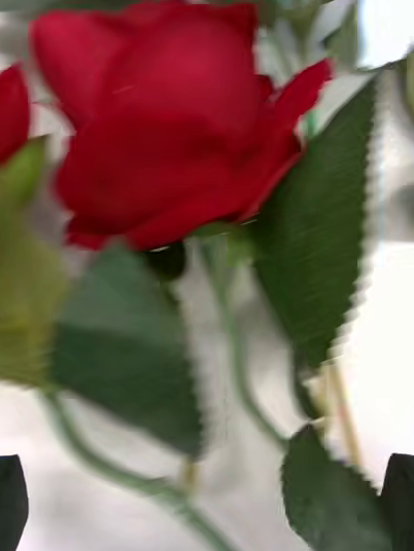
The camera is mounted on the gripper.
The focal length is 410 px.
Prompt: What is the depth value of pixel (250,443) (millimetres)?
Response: Around 154 mm.

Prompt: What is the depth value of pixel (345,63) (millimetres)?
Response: Around 189 mm.

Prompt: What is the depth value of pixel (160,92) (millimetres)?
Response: Around 97 mm.

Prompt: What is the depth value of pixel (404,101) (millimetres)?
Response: Around 196 mm.

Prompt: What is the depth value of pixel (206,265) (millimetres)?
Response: Around 159 mm.

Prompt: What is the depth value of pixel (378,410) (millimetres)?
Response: Around 169 mm.

